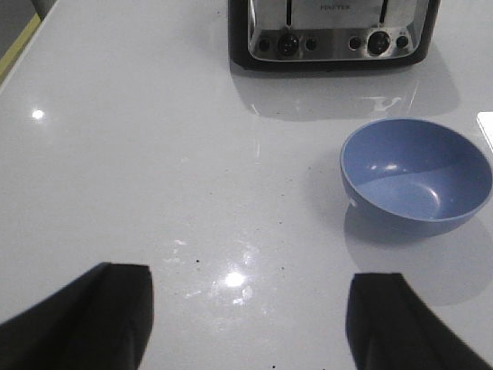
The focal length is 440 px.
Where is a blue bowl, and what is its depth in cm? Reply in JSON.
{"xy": [415, 176], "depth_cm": 46.3}
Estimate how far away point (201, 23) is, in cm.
70.5
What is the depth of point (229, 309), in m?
0.371
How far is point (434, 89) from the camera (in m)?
0.575
